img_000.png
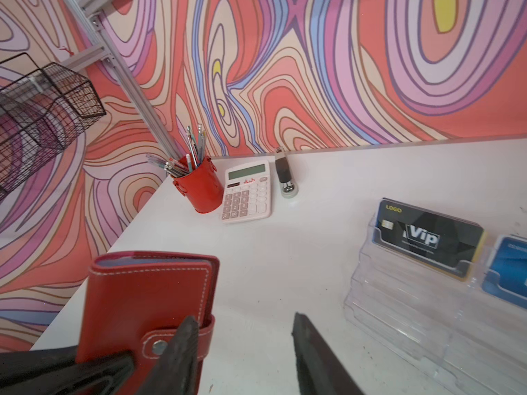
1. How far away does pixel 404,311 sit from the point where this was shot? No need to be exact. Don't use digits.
three hundred ten millimetres
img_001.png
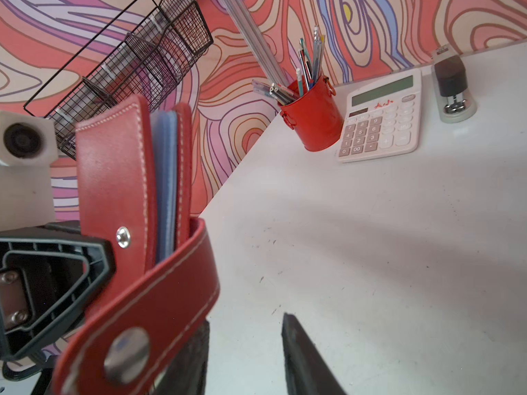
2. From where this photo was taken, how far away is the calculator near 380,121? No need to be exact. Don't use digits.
four hundred one millimetres
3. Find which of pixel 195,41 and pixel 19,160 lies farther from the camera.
pixel 195,41
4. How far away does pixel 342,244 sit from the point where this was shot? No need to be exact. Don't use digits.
three hundred twenty-nine millimetres
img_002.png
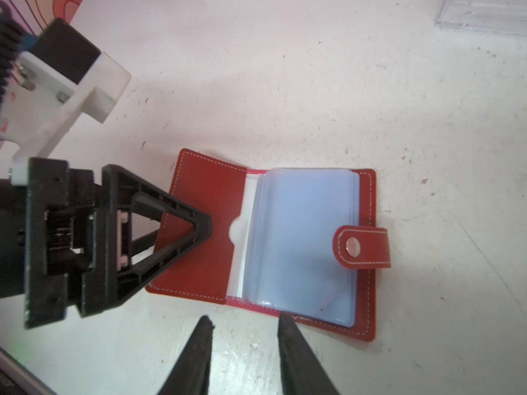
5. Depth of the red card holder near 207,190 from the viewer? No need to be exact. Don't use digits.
one hundred eighty-four millimetres
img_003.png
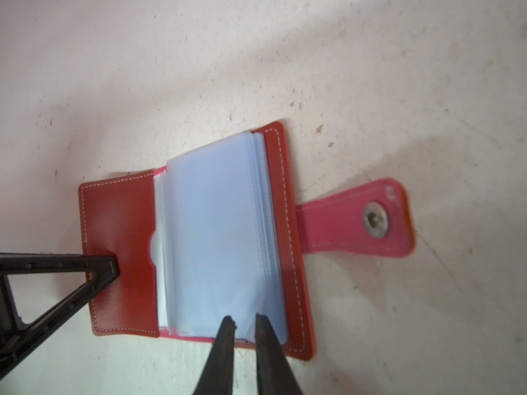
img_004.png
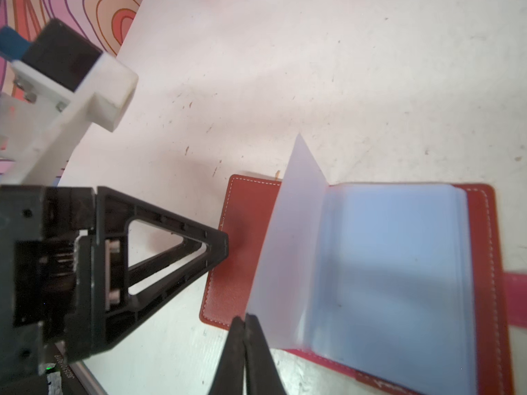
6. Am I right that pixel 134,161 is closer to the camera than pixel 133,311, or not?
no
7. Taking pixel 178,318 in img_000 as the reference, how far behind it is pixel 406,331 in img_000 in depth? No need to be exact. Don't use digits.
one hundred forty-nine millimetres
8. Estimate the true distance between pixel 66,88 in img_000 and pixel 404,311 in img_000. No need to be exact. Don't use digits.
seven hundred eighty-one millimetres
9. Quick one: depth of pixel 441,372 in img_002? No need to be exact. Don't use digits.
one hundred thirty-five millimetres
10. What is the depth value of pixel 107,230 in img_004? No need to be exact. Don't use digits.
ninety-five millimetres
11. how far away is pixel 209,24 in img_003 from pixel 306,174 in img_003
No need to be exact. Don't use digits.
one hundred eighteen millimetres
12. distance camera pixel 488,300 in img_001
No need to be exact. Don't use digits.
two hundred twenty millimetres
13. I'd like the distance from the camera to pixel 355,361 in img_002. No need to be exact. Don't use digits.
one hundred forty-four millimetres
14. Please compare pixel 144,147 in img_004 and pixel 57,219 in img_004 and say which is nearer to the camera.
pixel 57,219 in img_004
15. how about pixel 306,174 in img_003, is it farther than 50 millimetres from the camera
yes
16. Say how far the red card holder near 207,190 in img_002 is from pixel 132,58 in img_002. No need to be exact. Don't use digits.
two hundred seventy-six millimetres
